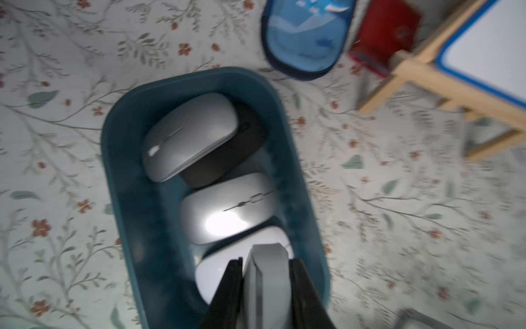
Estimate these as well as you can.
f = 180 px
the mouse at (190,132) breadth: 2.2 inches
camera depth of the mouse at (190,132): 7.0 inches
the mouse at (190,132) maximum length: 4.2 inches
